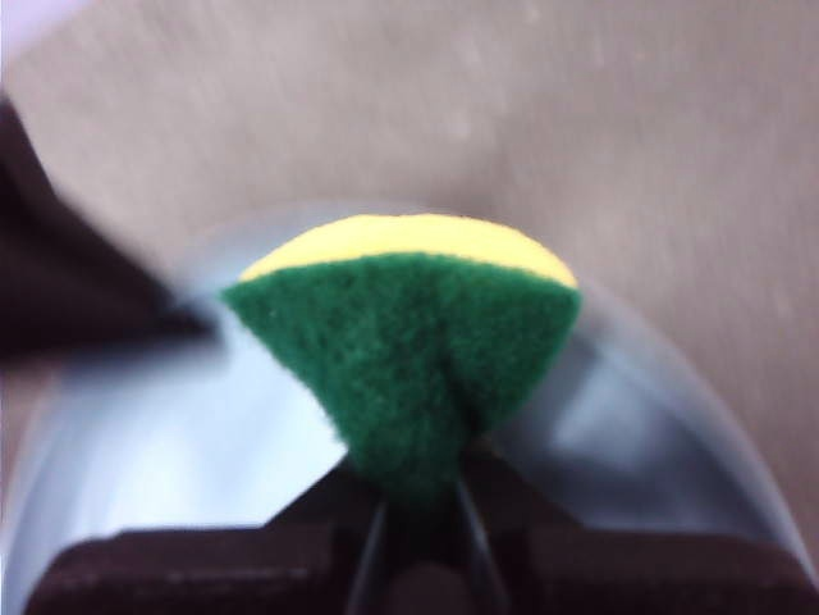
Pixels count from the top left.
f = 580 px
What would you say the width of the cloth at (410, 352) is (inches)? Roughly is fine. Say it as you would aloud.
two inches

please estimate depth for the cloth at (410, 352)
(Unit: inches) Roughly is fine. Say it as you would aloud.
three inches

